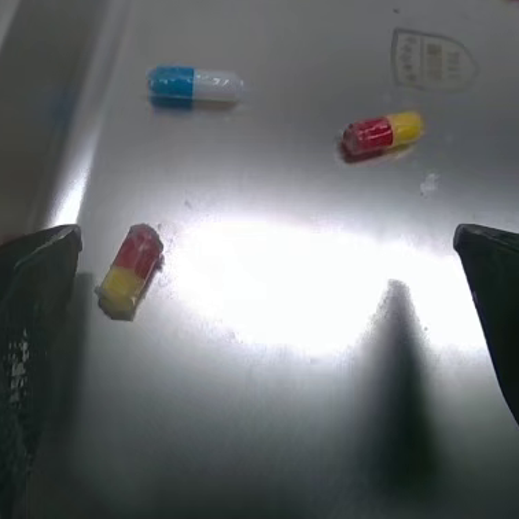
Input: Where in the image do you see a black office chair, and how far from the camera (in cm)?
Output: Not visible
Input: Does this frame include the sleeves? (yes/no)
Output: No
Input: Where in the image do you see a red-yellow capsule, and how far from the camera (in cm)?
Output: (128, 269), 10.7 cm
